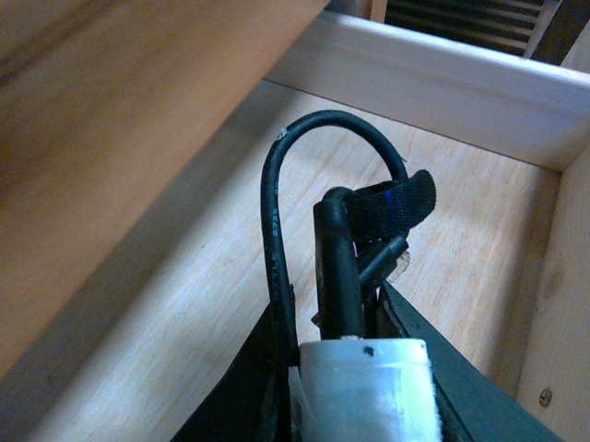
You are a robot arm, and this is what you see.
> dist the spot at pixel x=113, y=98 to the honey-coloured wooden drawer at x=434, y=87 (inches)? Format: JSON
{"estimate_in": 9.0}
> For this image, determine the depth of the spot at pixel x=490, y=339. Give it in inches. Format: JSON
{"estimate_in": 8.3}
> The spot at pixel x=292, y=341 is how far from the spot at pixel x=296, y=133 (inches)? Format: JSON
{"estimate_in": 2.0}
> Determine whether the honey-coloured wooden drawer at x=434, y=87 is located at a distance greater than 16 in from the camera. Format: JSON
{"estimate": false}
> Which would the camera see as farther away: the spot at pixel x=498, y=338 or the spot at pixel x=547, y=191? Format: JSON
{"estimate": "spot at pixel x=547, y=191"}
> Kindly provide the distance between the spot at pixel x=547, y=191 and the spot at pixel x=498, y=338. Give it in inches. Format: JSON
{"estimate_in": 4.7}
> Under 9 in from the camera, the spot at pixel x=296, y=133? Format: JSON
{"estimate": true}
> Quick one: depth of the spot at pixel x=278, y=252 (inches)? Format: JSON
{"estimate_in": 3.2}
